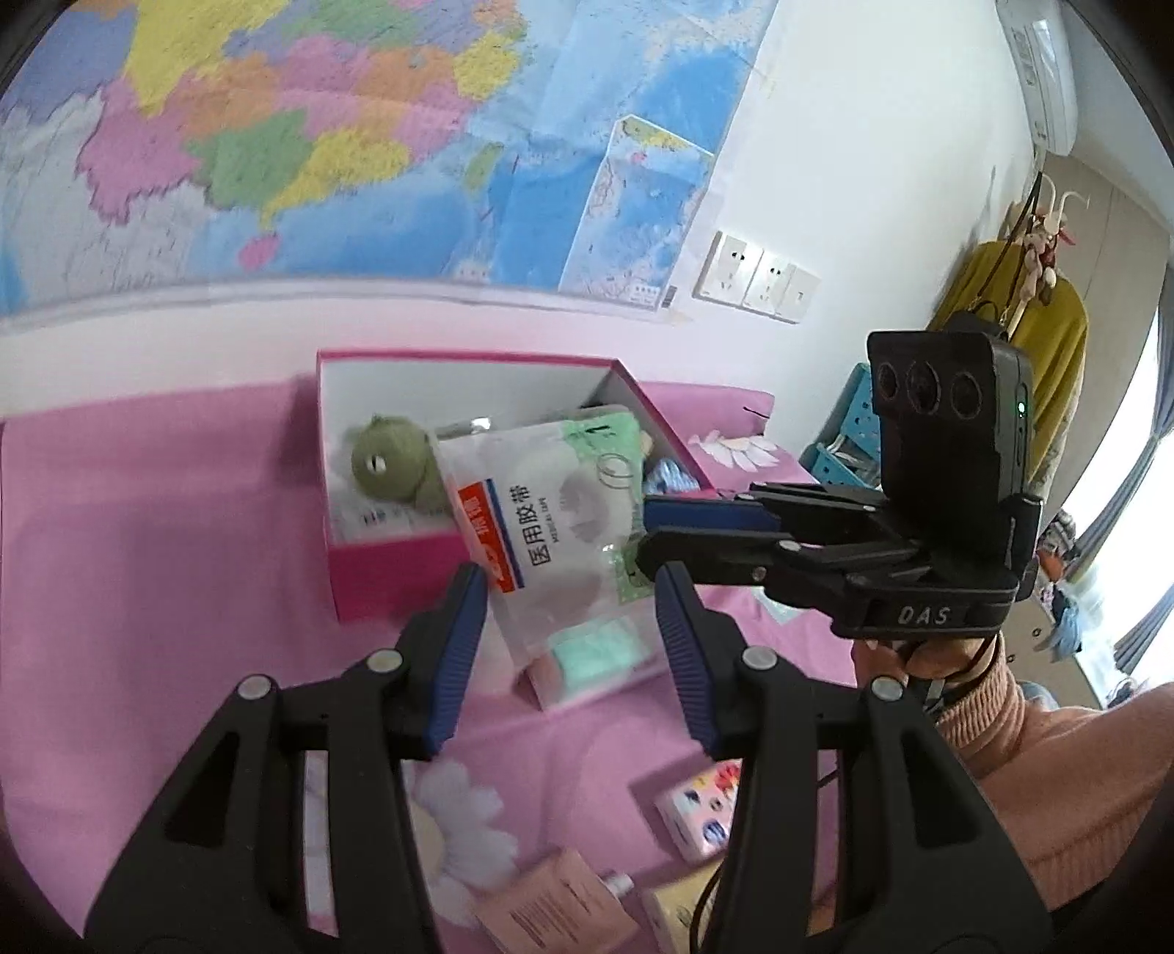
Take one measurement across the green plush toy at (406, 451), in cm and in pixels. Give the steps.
Actual size ≈ 6.0 cm
Edge pixels: (393, 501), (414, 423)
Size in pixels = √((414 − 393)² + (501 − 423)²) = 81 px
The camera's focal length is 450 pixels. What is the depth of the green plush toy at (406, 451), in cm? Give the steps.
Distance = focal length × actual size ÷ size in pixels = 450 × 6.0 ÷ 81 = 33.3 cm
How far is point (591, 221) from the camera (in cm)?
38.0
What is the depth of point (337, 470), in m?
0.340
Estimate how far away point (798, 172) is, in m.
0.429
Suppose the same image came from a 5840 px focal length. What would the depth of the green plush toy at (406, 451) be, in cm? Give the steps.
Distance = focal length × actual size ÷ size in pixels = 5840 × 6.0 ÷ 81 = 432.6 cm
